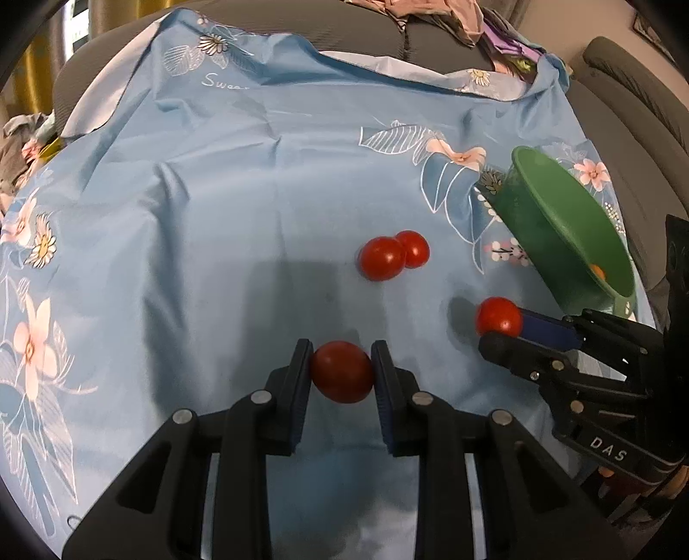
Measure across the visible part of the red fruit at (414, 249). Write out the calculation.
Physical size: about 2.8 cm
Opposite edges: (408, 230), (420, 265)
Size in the image = sqrt((420 - 408)^2 + (265 - 230)^2) = 37 px
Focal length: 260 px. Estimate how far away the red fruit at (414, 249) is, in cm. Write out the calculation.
Depth = focal length * physical size / size in the image = 260 * 2.8 / 37 = 19.7 cm
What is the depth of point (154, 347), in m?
0.11
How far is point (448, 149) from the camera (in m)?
0.30
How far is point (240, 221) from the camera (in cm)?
19.4
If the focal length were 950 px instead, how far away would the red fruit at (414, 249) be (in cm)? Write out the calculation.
Depth = focal length * physical size / size in the image = 950 * 2.8 / 37 = 71.9 cm
